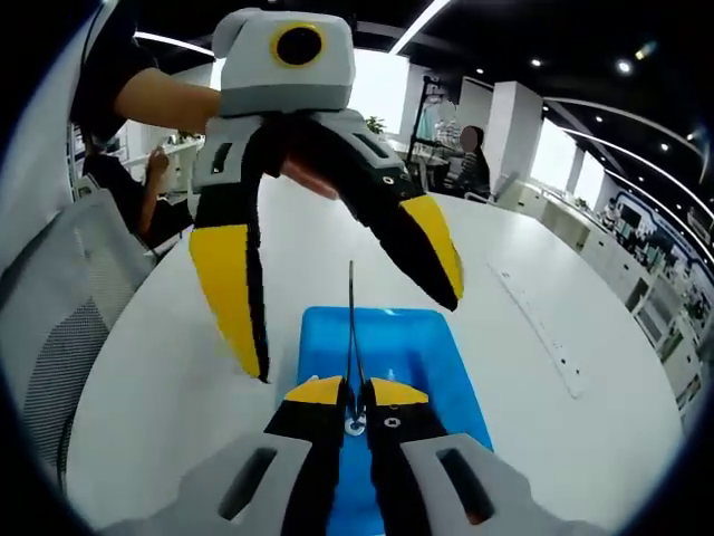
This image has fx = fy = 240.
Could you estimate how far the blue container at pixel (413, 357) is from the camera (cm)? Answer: 21.5 centimetres.
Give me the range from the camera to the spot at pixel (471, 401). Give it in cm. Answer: 13.4 centimetres.
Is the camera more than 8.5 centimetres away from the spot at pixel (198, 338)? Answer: Yes.
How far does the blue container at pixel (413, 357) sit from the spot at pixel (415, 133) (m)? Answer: 1.895 metres.
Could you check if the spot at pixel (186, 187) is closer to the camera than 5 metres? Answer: Yes.
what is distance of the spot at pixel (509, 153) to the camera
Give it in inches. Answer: 119.9 inches.
